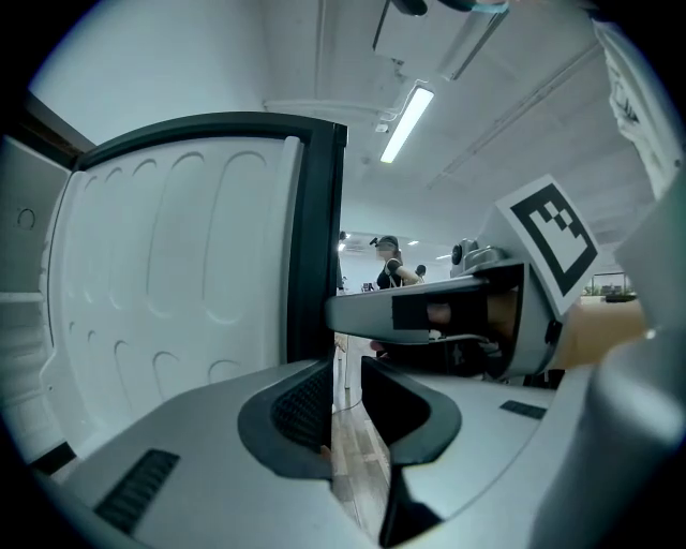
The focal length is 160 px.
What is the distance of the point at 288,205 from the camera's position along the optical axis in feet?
0.370

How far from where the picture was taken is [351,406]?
4.877 feet

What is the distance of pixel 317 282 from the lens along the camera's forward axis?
12.0 cm

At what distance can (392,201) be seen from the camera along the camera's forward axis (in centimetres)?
302.2

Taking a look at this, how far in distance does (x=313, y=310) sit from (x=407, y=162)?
310.8cm

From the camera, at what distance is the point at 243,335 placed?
10.6 cm

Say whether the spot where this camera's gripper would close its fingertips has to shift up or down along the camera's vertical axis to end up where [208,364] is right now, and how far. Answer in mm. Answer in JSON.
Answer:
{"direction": "down", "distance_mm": 19}

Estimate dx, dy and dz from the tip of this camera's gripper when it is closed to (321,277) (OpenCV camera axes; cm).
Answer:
(-2.6, -5.3, 1.0)

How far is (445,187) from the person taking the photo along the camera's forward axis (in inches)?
107.86

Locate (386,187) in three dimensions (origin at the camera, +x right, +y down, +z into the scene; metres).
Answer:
(0.817, -1.789, 2.932)

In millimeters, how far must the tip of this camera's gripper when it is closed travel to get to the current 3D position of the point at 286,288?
68

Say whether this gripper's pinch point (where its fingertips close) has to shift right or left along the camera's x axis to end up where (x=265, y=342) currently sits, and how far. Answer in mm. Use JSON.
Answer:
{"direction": "left", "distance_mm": 67}

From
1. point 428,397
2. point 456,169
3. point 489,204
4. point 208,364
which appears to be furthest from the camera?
point 489,204

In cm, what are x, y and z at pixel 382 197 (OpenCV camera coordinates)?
(72.9, -156.9, 298.3)

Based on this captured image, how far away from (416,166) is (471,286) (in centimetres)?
321.0

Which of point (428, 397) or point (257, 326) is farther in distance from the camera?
point (257, 326)

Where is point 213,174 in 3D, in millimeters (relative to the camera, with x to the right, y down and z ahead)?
(-113, -88, 102)

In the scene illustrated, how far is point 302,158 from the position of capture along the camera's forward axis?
4.58 inches

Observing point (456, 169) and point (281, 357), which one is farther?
point (456, 169)

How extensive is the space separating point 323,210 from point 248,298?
8.6cm

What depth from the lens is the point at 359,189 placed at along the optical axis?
2.887m

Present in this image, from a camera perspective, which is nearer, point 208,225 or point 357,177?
point 208,225

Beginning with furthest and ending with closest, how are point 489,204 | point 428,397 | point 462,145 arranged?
point 489,204 → point 462,145 → point 428,397

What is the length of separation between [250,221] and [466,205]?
4231 millimetres

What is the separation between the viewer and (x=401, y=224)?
3.131 metres

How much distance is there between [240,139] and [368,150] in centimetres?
265.3

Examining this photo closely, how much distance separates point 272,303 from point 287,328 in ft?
0.071
